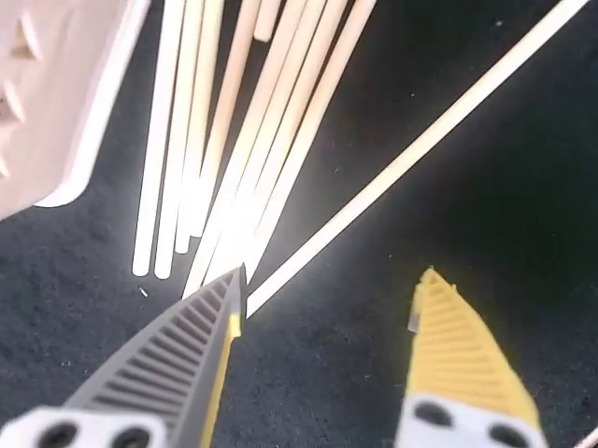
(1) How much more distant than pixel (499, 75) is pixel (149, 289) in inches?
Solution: 1.3 inches
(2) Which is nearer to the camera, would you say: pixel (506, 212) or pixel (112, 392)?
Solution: pixel (112, 392)
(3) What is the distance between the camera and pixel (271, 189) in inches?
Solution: 6.1 inches
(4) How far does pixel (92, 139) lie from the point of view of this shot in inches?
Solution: 5.8 inches
